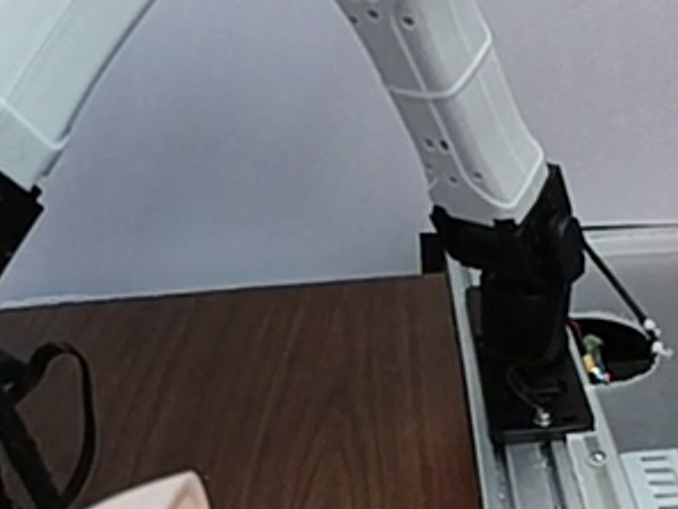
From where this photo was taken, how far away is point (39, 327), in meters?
0.687m
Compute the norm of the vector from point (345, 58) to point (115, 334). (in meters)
0.321m
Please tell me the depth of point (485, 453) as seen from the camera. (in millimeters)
464mm
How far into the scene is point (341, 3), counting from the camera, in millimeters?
363mm
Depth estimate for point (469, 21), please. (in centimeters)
37.2cm
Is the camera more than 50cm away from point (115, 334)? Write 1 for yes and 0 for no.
1
